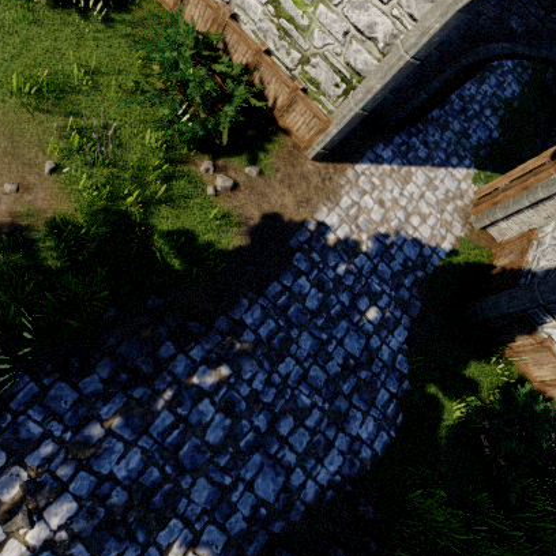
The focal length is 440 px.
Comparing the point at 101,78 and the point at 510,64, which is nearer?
the point at 101,78

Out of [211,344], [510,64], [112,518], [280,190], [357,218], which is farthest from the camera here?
[510,64]

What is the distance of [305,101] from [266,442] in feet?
20.0

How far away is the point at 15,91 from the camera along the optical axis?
6.66 m

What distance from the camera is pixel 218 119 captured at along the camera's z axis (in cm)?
746

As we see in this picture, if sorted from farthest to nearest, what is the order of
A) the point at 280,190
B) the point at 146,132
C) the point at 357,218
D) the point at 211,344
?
the point at 357,218, the point at 280,190, the point at 146,132, the point at 211,344

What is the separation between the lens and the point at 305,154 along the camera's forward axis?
906cm

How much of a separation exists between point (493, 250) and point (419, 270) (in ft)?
8.87

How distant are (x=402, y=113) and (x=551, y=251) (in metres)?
4.37

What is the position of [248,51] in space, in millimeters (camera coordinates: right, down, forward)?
(-580, -4512, 8151)

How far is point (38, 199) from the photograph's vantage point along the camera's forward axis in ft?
21.1

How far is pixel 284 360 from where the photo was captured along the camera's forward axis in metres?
7.50

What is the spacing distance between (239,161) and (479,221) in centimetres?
634

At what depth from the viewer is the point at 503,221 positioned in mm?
10681

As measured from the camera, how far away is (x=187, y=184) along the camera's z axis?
25.0 ft

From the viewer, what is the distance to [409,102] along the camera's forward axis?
9.59 metres

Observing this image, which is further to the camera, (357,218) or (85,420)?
(357,218)

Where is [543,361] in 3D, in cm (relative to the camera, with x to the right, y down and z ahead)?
(555, 169, 946)

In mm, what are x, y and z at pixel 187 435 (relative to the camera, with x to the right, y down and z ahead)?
(-1285, 2180, 6490)

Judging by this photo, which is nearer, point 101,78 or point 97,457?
point 97,457

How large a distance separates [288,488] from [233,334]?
239 centimetres

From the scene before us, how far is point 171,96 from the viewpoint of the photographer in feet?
23.4

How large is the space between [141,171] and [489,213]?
8.19 meters
